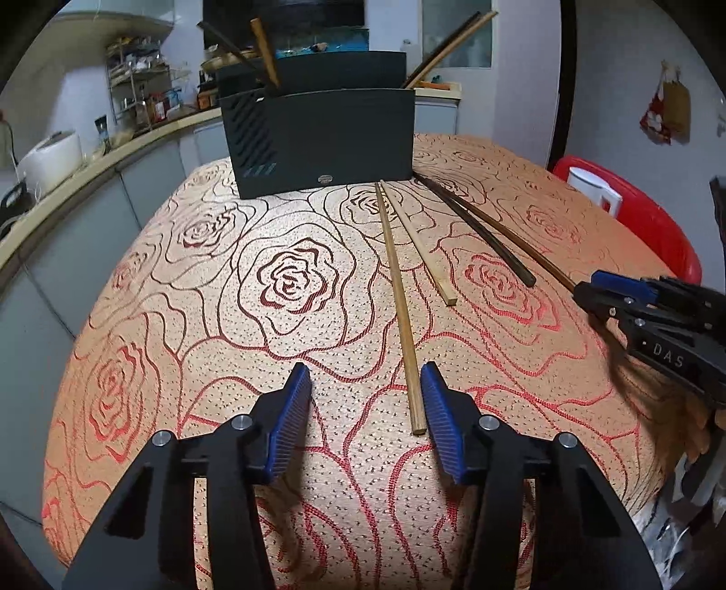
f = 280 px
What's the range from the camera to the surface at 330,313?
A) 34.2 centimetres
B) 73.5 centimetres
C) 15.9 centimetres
C
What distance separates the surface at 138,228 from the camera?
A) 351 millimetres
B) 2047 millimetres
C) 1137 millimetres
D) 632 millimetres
D
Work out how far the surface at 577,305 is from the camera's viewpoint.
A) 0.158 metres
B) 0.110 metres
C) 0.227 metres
A
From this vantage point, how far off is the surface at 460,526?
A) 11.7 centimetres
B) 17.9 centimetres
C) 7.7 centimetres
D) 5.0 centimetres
C
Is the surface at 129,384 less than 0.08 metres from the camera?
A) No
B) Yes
A
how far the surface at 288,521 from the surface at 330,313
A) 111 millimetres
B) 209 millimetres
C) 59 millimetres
A
